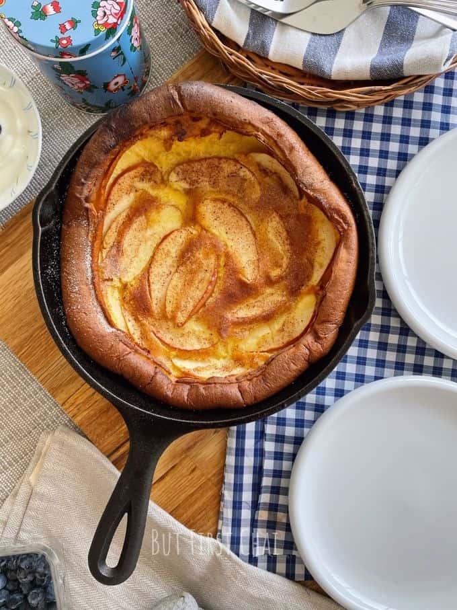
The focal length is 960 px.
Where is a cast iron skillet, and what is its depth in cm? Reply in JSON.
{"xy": [157, 413], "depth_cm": 74.4}
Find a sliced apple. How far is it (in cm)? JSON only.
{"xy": [216, 177], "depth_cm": 76.9}
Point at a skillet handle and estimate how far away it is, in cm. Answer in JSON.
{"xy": [130, 502], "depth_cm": 73.2}
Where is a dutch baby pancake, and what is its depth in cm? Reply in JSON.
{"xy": [203, 249], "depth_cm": 76.8}
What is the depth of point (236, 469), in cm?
81.8
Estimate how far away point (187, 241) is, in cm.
77.0
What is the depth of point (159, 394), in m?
0.737
